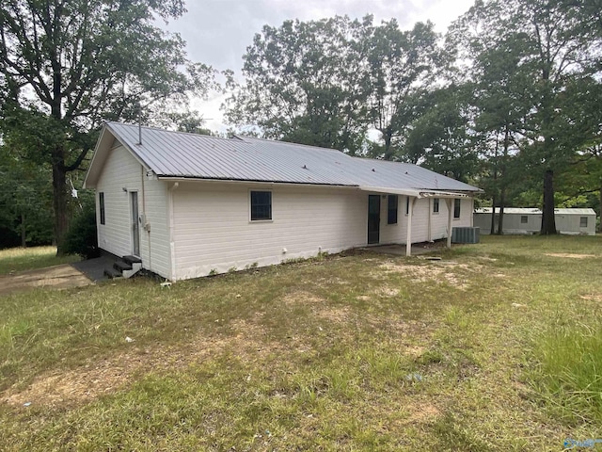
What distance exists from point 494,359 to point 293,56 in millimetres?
30582

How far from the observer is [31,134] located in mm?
11797

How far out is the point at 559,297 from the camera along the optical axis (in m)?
5.79

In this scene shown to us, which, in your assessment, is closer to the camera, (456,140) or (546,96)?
(546,96)

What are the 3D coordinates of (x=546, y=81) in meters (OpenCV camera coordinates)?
(13.20, -7.78, 17.16)

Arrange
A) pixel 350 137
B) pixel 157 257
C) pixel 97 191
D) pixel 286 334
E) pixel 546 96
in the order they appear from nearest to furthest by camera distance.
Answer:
pixel 286 334, pixel 157 257, pixel 97 191, pixel 546 96, pixel 350 137

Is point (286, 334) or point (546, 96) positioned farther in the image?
point (546, 96)

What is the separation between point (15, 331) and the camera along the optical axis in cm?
445

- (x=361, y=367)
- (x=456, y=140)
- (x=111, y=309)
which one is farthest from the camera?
(x=456, y=140)

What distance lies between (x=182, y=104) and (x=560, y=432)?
18578 millimetres

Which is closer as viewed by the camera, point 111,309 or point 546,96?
point 111,309

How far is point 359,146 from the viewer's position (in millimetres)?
29625

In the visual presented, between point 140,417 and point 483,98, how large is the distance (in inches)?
911

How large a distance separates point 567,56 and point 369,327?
21920 millimetres

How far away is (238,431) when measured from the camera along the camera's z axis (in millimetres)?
2461

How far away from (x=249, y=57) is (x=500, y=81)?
21.0 m

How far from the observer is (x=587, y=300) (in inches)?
217

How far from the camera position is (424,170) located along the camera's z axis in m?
19.5

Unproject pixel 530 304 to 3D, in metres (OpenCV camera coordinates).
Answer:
(3.93, 1.34, 5.45)

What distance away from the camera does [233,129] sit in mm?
30266

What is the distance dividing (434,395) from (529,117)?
69.3 ft

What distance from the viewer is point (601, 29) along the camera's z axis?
14.2m

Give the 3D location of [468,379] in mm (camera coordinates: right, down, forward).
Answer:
(1676, 1525, 3178)
